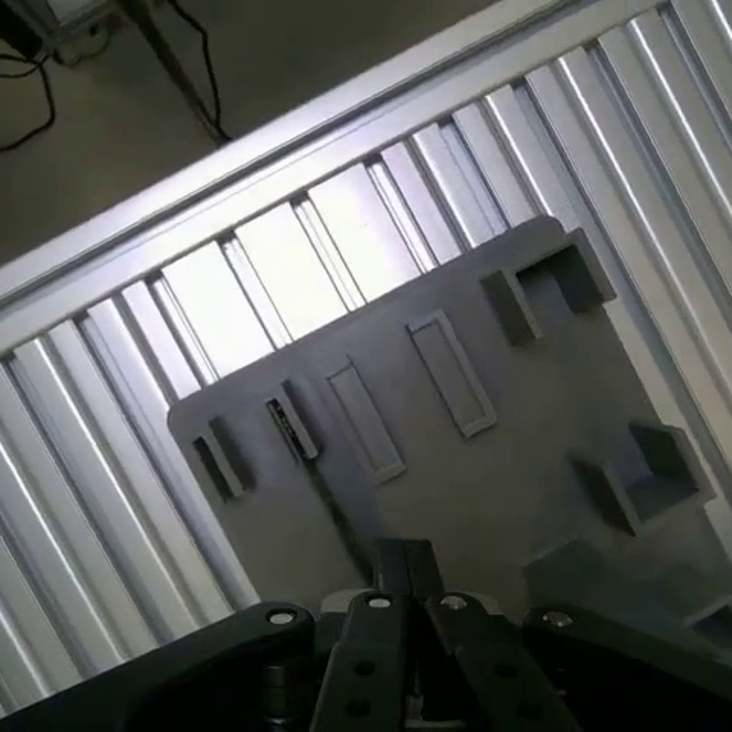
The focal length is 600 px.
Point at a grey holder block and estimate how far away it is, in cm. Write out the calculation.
Position in the image: (635, 504)
Opposite edges: (592, 500), (692, 451)
Size in the image = √((692 - 592)² + (500 - 451)²) = 111 px
Real size ≈ 4.8 cm
Depth = focal length · real size / size in the image = 600 · 4.8 / 111 = 25.9 cm
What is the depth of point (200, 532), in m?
0.289
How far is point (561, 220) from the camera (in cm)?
28.8
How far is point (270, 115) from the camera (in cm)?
111.6
